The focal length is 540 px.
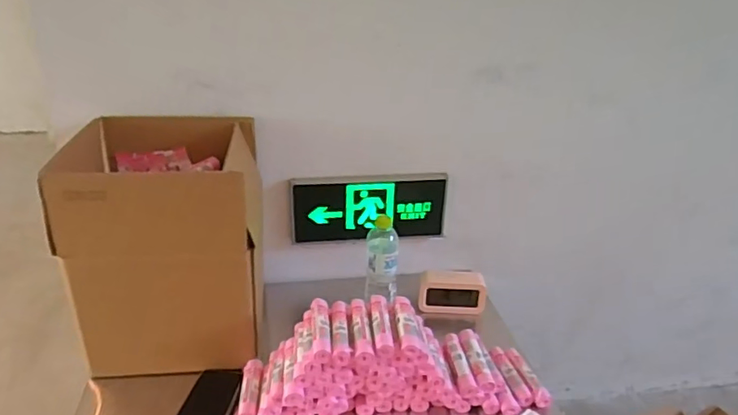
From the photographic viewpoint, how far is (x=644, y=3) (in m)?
1.194

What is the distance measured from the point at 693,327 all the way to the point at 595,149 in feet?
2.537

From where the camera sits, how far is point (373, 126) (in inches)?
45.50

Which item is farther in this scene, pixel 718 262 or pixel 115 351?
pixel 718 262

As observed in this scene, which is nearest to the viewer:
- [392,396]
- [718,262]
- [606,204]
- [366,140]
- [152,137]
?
[392,396]

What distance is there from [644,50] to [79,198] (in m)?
1.203

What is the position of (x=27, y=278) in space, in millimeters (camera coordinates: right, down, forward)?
(-1452, 302, 2280)

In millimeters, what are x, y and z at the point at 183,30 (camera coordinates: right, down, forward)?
(-375, -357, 1083)

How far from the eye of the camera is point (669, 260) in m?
1.626

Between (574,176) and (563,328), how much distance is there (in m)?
0.476

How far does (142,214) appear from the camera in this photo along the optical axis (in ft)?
2.693

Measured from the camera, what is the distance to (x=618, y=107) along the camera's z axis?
1.316 m

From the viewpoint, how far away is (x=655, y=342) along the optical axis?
169.7 centimetres

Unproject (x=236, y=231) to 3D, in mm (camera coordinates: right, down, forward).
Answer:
(-209, 38, 848)

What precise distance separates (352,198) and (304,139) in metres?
0.167

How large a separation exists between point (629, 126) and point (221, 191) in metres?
1.050

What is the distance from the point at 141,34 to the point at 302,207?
47.0cm

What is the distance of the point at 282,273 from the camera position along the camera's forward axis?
1.232 metres

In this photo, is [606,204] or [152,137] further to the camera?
[606,204]

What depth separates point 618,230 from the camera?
154.2cm

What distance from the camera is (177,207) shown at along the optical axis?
826mm

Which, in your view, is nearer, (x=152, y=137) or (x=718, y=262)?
(x=152, y=137)

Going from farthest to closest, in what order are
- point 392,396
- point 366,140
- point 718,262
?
point 718,262
point 366,140
point 392,396
